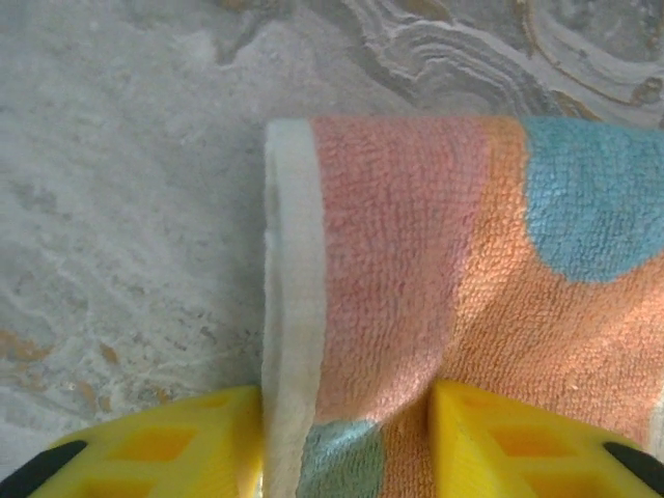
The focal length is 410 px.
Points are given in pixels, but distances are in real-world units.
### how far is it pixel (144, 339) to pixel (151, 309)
Roughly 0.7 cm.

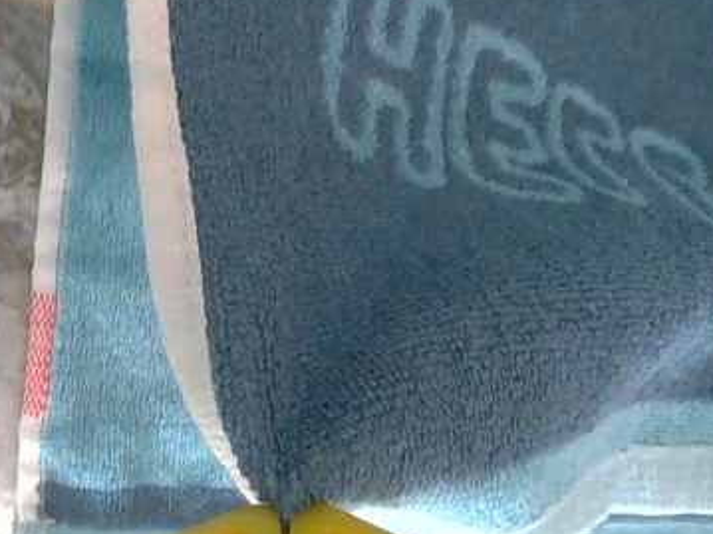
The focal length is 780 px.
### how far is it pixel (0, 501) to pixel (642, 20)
Roughly 19.9 cm.

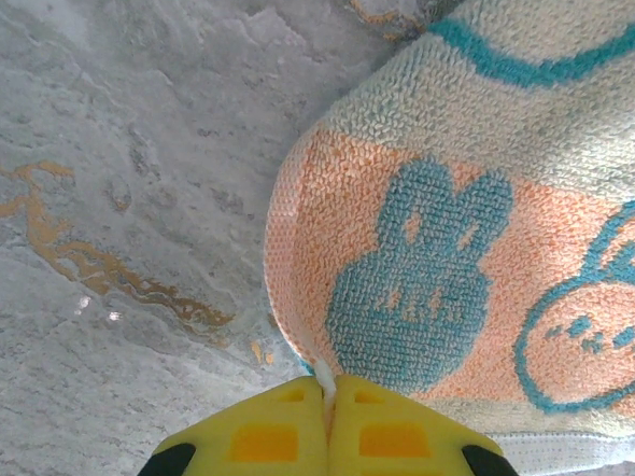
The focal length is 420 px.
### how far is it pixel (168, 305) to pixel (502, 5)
Roughly 10.1 cm.

